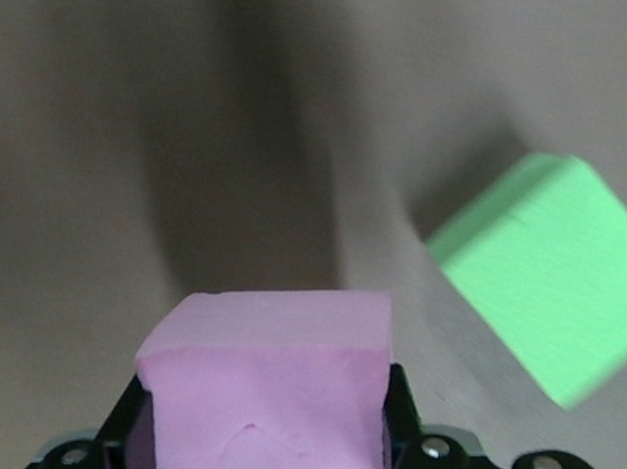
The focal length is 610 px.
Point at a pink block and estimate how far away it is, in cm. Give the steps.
Pixel: (267, 380)
Edges: (155, 417), (381, 417)
Size in pixels = 381 − 155 = 226 px
Actual size ≈ 5.0 cm
Distance from the camera = focal length × actual size / size in pixels = 610 × 5.0 / 226 = 13.5 cm
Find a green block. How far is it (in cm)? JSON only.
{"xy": [548, 254], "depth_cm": 19.7}
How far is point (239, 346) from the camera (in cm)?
13.1
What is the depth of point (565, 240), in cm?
19.7
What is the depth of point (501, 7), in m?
0.256
